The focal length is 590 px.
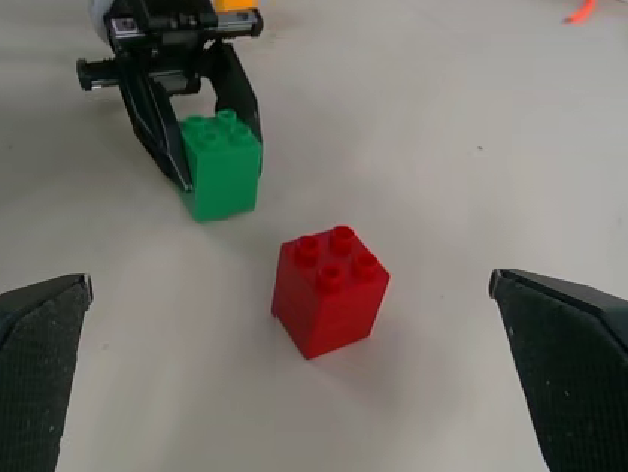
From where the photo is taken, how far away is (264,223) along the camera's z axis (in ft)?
0.93

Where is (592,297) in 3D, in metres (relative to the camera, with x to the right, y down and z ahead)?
(0.039, 0.009, 0.085)

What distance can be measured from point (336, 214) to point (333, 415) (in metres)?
0.11

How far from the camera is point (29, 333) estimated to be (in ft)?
0.24

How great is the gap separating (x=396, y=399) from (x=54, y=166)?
0.20 meters

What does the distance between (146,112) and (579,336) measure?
0.23 m

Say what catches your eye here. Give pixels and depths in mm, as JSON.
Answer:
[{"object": "red cube", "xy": [331, 290], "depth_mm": 207}, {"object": "green cube", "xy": [220, 162], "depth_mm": 262}]

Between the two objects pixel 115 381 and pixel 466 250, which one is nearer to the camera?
pixel 115 381

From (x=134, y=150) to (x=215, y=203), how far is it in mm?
69

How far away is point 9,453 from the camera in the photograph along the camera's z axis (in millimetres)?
66

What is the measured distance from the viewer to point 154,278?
0.810 feet

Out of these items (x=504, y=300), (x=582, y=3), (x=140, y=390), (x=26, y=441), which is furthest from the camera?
(x=582, y=3)

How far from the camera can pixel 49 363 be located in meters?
0.08

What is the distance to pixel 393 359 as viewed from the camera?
0.24m

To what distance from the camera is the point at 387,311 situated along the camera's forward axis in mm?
254

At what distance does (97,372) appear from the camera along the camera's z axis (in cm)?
20.9

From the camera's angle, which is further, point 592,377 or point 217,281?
point 217,281

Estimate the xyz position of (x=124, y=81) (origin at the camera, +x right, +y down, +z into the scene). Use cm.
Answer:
(-9.3, -7.6, 28.0)
